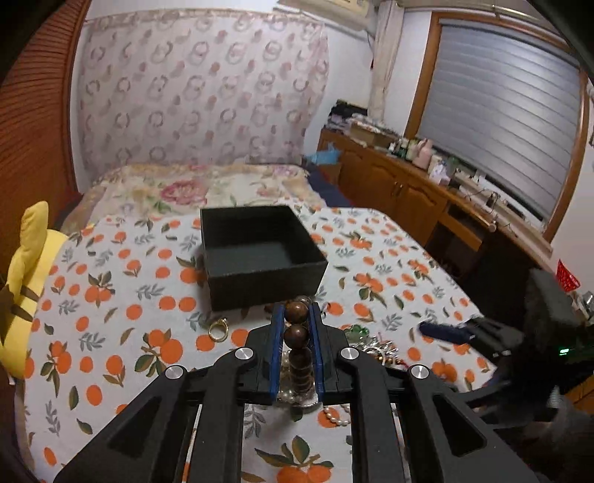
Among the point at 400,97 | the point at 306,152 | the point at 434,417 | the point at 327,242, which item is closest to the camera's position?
the point at 434,417

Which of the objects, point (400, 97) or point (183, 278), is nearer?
point (183, 278)

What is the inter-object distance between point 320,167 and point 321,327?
1.948m

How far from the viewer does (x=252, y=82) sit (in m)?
1.562

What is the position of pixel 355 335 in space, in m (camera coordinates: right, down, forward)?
(0.064, 0.090, 0.233)

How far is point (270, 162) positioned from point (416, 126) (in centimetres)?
146.3

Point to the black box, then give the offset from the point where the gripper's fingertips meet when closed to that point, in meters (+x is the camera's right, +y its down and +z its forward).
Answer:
(259, 256), offset (-0.051, -0.030, 0.187)

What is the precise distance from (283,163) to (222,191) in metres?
1.279

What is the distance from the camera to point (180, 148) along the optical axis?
1.681 metres

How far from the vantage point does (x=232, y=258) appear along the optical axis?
0.993ft

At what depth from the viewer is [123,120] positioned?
1.249 meters

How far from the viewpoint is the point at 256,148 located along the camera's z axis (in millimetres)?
1992

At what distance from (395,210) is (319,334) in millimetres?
1620

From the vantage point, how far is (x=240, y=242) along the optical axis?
12.89 inches

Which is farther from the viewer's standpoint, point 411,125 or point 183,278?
point 411,125

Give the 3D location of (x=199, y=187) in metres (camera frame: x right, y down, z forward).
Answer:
(-0.501, -0.339, 1.066)

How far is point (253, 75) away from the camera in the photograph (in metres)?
1.517

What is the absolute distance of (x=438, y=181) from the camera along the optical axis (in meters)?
1.243
